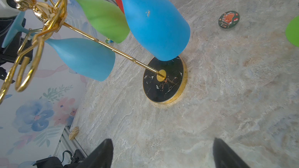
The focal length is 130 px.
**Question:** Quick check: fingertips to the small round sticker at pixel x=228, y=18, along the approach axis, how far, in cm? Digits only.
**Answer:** 29.6

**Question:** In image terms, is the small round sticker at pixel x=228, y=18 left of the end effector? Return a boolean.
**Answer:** false

